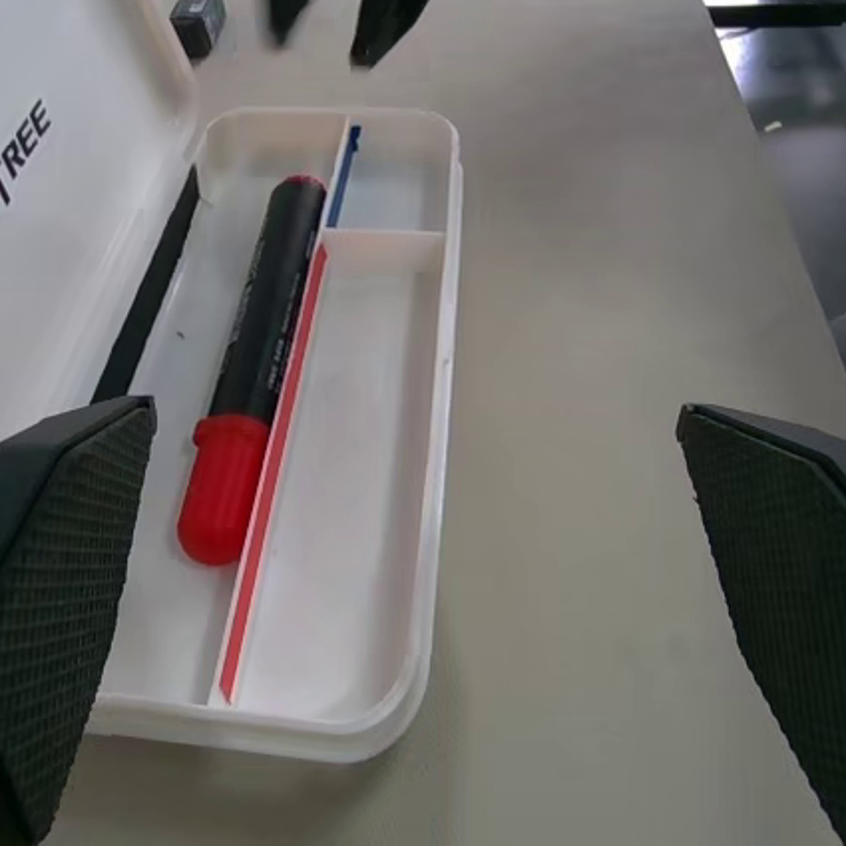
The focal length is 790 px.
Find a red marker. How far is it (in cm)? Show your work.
Position in the image: (251, 369)
Opposite edges: (224, 362), (284, 376)
Size in pixels = √((284 − 224)² + (376 − 362)²) = 62 px
Actual size ≈ 1.6 cm
Depth = focal length × actual size ÷ size in pixels = 790 × 1.6 ÷ 62 = 20.4 cm
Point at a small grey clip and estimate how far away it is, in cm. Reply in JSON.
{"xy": [200, 14], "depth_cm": 29.7}
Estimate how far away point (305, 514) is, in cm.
18.1
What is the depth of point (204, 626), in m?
0.164
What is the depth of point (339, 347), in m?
0.213
